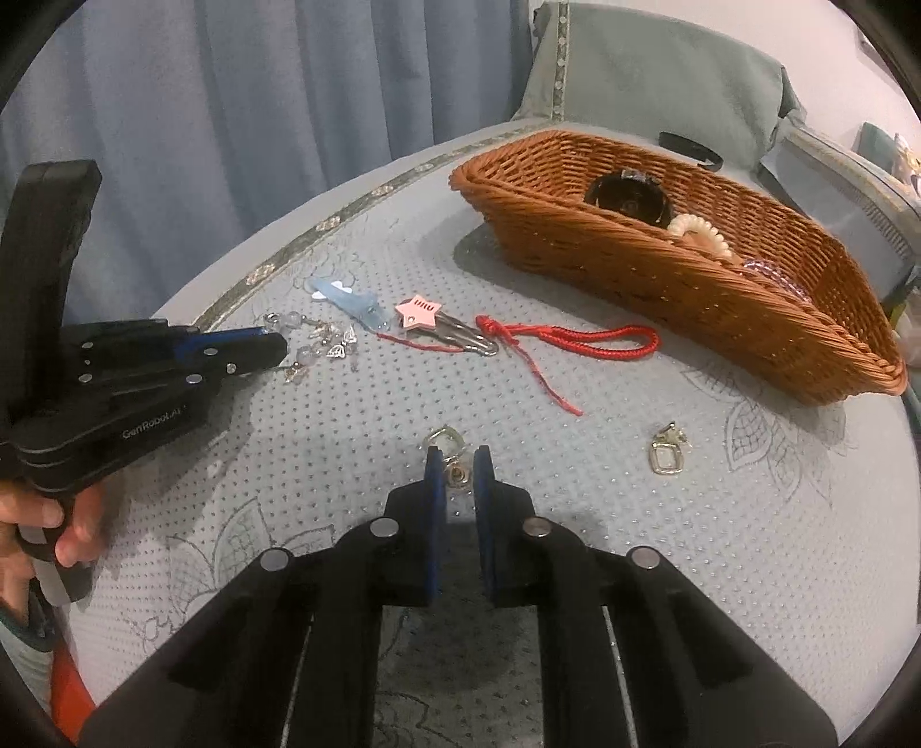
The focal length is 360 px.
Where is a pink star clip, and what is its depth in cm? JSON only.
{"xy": [419, 311], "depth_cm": 17.7}
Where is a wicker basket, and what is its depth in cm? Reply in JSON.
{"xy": [720, 300], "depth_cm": 12.8}
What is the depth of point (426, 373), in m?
0.164
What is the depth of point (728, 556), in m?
0.093
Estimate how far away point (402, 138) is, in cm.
60.8
